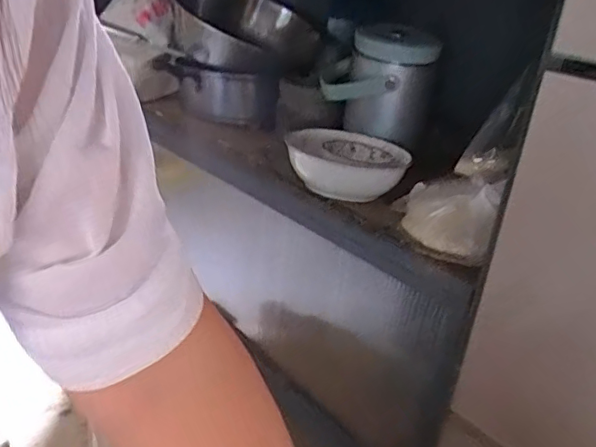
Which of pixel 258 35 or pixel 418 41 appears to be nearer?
pixel 418 41

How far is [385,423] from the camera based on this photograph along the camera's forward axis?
0.83 meters

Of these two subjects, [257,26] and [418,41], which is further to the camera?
[257,26]

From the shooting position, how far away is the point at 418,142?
3.002ft

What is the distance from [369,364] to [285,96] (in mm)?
444

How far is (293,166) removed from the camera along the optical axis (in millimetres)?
818

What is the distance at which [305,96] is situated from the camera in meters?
0.96

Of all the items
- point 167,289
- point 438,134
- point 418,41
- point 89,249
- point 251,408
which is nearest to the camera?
point 89,249

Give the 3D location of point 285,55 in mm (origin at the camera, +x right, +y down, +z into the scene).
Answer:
(-23, -313, 1092)

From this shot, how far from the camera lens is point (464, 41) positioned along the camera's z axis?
0.85m

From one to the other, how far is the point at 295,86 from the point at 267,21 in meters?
0.23

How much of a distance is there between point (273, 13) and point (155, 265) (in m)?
0.94

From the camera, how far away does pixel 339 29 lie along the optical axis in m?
1.09

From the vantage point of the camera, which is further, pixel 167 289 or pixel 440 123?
pixel 440 123

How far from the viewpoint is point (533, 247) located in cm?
43.1

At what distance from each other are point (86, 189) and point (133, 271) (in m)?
0.04

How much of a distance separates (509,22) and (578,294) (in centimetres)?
48.3

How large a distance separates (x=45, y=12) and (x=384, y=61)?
657mm

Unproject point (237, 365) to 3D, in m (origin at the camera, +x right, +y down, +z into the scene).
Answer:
(-0.031, 0.073, 0.300)

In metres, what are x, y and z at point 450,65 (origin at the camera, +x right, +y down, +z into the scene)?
(0.227, -0.235, 0.873)

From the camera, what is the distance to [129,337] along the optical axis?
0.26 m

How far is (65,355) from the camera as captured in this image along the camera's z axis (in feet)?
0.85

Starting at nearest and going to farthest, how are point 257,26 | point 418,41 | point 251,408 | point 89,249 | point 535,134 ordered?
1. point 89,249
2. point 251,408
3. point 535,134
4. point 418,41
5. point 257,26
